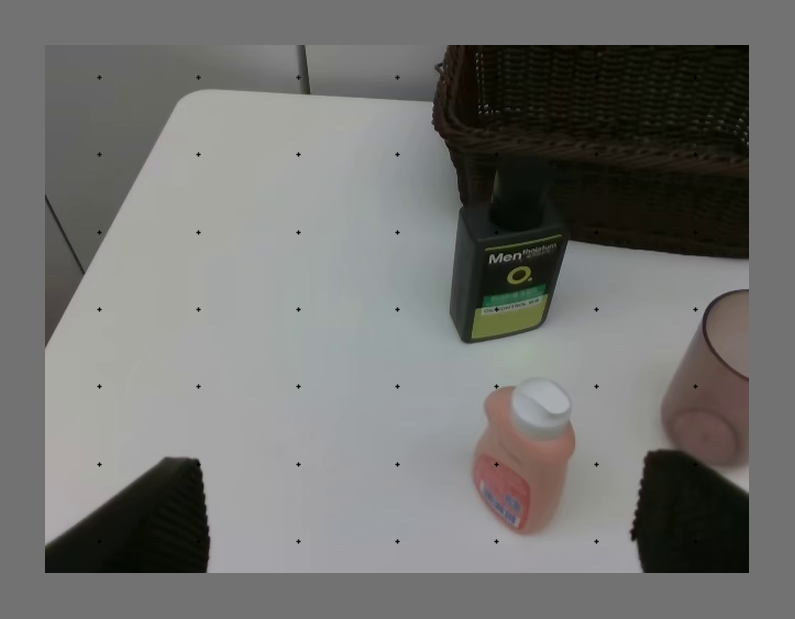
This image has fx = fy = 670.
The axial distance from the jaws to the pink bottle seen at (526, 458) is two hundred thirteen millimetres.
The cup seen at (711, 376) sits three hundred thirty-three millimetres from the gripper's fingertips.
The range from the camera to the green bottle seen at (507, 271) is four hundred seventy-three millimetres.
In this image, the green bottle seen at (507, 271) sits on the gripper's right.
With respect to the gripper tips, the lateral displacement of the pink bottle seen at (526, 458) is sixty-seven millimetres to the right.
